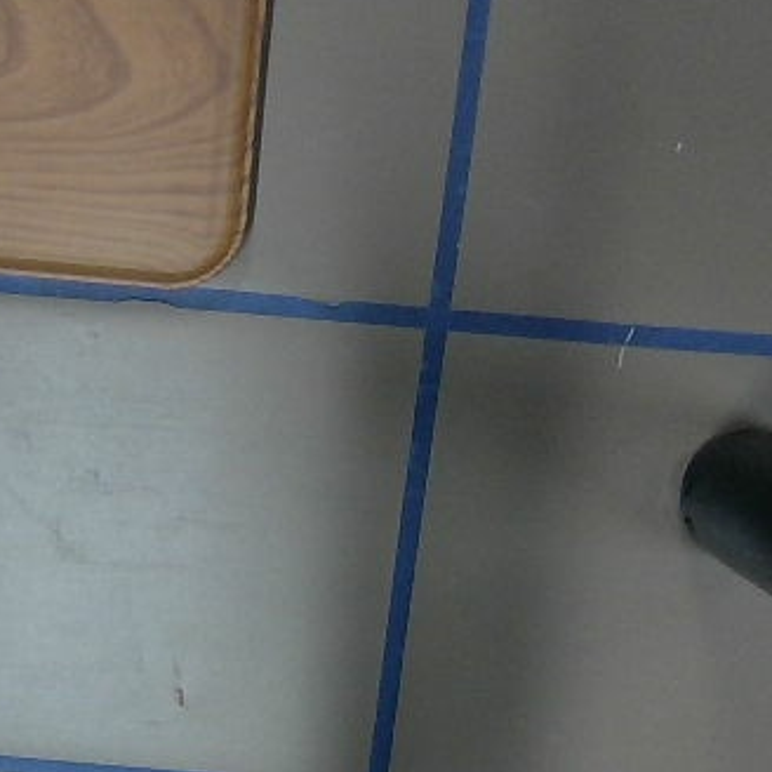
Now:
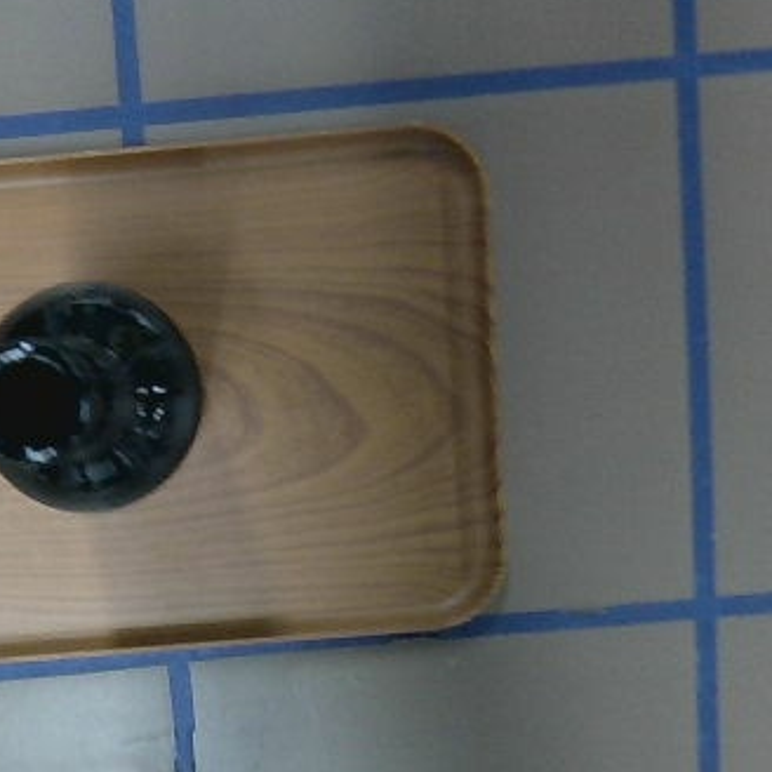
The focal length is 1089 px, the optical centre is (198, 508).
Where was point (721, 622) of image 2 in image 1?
[450, 335]
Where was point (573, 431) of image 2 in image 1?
[337, 113]
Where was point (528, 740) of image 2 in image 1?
[246, 422]
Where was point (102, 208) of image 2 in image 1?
out of view
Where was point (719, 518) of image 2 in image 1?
[467, 229]
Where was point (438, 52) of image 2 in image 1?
out of view
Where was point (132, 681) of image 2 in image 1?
out of view
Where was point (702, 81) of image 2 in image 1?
out of view
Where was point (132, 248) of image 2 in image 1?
out of view
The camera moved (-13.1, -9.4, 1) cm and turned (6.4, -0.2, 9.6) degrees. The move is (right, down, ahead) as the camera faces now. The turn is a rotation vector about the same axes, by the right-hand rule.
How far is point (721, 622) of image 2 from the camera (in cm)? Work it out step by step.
Match in image 1: (450, 335)
Lens distortion: small
With the camera's turn undone = (450, 335) rotated by (-6.4, 0.2, -9.6) degrees = (429, 418)
Disparity in x = 429 - 721 = -292 px
Pixels from centre = 429 - 198 = 231 px
Depth = (focal length * move right - pixels from centre * move ahead) / disparity = (1089 * (-13.1) - 231 * 1) / (-292) = (-14265.9 - 231) / (-292) = -14496.9 / (-292) = 49.6 cm
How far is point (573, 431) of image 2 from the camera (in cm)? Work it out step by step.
Match in image 1: (337, 113)
Lens distortion: small
With the camera's turn undone = (337, 113) rotated by (-6.4, 0.2, -9.6) degrees = (280, 228)
Disparity in x = 280 - 573 = -293 px
Pixels from centre = 280 - 198 = 82 px
Depth = (focal length * move right - pixels from centre * move ahead) / disparity = (1089 * (-13.1) - 82 * 1) / (-293) = (-14265.9 - 82) / (-293) = -14347.9 / (-293) = 49.0 cm
